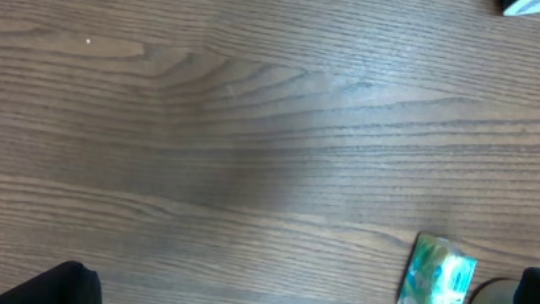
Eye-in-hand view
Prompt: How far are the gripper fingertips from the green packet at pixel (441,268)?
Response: About 26.3 cm.

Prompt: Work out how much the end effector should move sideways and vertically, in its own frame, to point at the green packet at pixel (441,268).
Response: 10.7 cm to the right, then 16.2 cm down.

